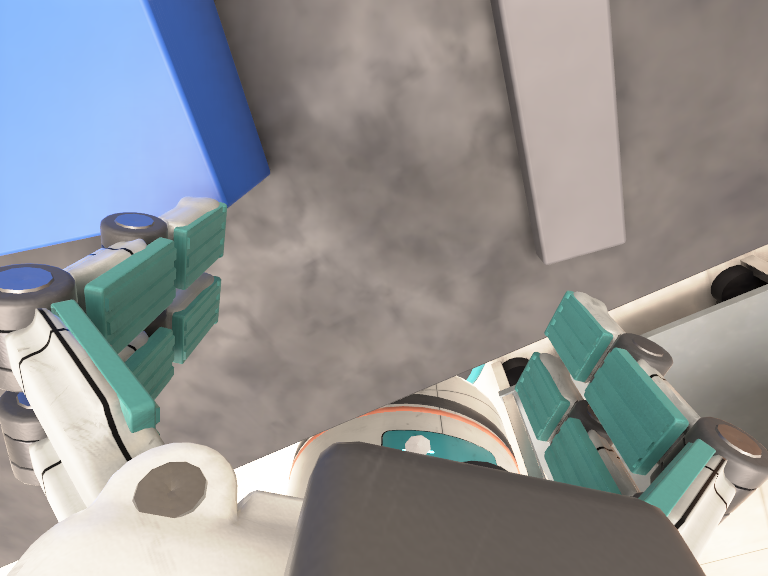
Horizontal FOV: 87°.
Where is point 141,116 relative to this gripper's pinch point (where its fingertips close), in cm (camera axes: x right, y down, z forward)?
(-8.1, -6.3, -1.7)

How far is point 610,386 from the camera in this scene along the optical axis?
112 mm

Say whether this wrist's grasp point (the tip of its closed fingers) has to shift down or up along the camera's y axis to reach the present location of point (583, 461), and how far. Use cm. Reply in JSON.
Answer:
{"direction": "down", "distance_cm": 4.3}

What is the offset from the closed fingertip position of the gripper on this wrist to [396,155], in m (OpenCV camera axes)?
(0.005, -0.070, 0.045)

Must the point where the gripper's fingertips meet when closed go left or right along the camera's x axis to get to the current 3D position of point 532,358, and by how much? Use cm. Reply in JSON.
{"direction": "right", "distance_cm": 5.6}

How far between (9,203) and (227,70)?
0.313 feet

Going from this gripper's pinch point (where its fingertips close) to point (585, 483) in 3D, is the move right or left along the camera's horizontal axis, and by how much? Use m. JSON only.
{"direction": "right", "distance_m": 0.056}

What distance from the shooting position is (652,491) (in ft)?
0.228

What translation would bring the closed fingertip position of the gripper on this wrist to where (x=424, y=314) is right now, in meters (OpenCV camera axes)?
(0.023, 0.009, 0.086)

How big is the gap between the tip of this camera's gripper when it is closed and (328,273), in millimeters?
83

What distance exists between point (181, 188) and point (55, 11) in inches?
2.29

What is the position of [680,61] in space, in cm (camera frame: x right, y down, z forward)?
(12.8, -9.7, 17.4)

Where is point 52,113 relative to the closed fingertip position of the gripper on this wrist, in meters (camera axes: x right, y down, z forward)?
(-0.110, -0.064, -0.017)

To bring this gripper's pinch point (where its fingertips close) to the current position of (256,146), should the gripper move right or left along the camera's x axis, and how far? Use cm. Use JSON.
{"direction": "left", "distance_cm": 5.9}

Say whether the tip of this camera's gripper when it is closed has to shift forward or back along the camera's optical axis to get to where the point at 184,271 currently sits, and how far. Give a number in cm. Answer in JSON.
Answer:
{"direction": "back", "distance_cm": 3.6}

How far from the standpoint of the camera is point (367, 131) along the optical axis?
19.0 centimetres

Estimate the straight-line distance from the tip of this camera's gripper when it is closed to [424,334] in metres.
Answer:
0.098

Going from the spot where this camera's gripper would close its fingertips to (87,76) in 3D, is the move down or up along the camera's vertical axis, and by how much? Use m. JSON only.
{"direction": "up", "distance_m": 0.073}

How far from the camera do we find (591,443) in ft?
0.390
